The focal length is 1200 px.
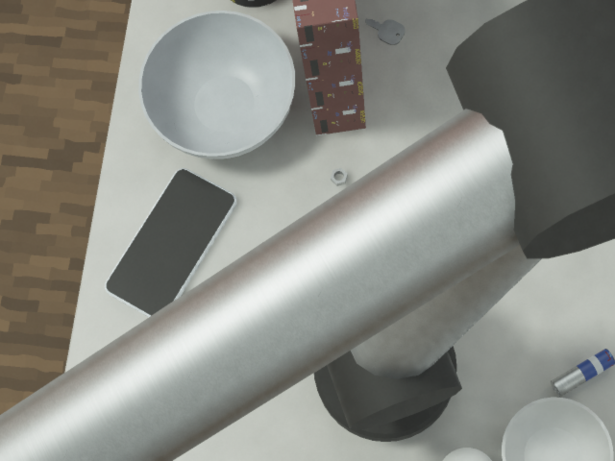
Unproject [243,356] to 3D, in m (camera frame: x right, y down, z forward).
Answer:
(-0.036, 0.072, 0.688)

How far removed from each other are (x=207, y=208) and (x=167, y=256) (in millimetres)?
66

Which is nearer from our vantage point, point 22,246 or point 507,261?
point 507,261

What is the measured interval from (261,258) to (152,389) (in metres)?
0.099

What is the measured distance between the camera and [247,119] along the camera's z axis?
130.1 cm

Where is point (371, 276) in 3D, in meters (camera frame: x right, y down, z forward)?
(0.036, 0.025, 0.668)

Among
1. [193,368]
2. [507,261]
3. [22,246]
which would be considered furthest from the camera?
[22,246]

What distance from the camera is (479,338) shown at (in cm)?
121.9

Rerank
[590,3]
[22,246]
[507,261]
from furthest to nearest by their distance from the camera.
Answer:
[22,246] → [507,261] → [590,3]

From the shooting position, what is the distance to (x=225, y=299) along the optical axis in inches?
27.32

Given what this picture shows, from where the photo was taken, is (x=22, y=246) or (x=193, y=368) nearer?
(x=193, y=368)

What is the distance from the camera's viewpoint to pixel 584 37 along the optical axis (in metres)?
0.635

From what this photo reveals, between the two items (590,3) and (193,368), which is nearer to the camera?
(590,3)

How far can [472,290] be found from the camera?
821mm

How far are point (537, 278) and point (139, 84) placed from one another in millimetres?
459

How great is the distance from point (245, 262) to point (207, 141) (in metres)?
0.604

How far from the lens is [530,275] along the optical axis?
1.234 metres

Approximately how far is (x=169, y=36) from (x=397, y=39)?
0.812 feet

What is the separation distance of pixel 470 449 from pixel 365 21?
0.484 m

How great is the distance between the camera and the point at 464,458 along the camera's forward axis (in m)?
1.135

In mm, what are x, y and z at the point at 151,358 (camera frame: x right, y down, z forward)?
(-91, 75, 701)

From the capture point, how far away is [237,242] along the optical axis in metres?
1.267

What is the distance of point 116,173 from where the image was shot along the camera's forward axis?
1299 millimetres
